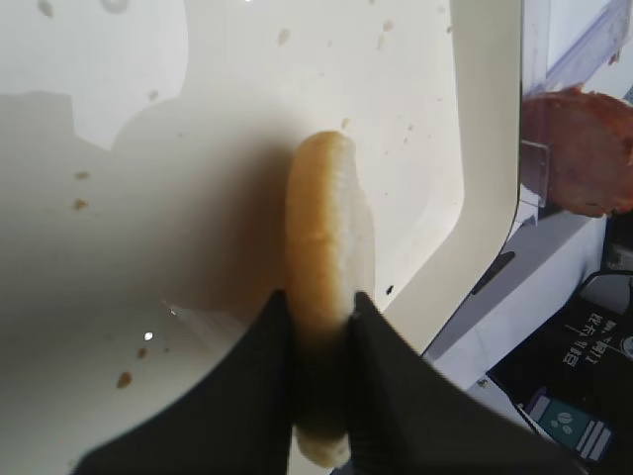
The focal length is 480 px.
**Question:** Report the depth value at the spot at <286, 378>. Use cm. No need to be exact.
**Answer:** 9

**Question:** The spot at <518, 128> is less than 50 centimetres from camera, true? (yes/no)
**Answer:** Yes.

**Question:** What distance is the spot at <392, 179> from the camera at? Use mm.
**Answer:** 195

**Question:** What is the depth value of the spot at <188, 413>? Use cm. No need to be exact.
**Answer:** 7

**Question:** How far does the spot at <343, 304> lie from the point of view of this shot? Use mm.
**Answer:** 100

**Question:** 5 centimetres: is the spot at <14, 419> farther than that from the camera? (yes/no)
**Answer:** Yes.

